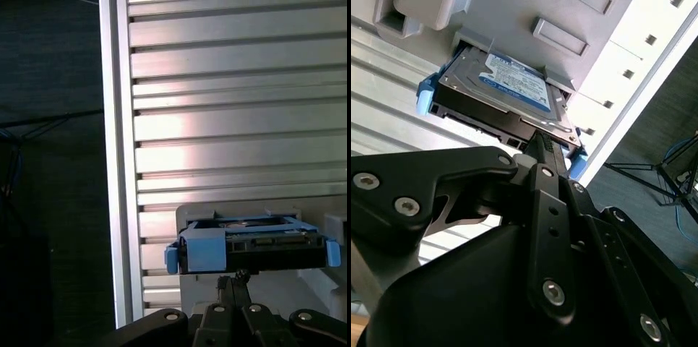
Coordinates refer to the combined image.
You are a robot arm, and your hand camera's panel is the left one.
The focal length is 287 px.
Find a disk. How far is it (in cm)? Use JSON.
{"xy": [251, 246], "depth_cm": 19.6}
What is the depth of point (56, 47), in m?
1.235
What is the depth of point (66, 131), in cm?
120.5
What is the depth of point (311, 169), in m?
0.347
